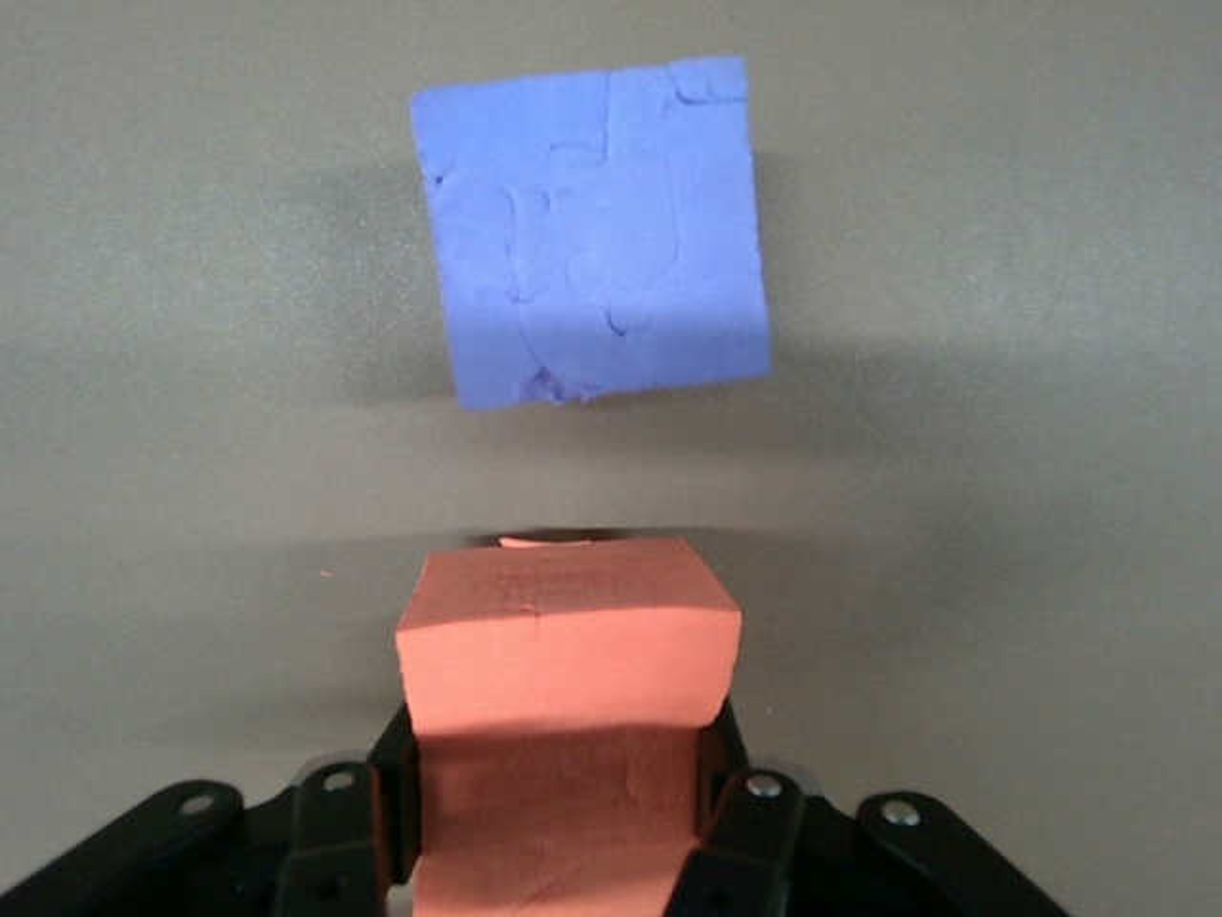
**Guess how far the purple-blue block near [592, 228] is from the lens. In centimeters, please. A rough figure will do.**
14 cm

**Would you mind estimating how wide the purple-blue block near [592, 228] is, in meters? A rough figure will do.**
0.06 m

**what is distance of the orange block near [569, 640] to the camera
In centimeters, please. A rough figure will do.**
13 cm

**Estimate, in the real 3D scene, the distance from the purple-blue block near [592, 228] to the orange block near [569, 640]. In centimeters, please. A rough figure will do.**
8 cm

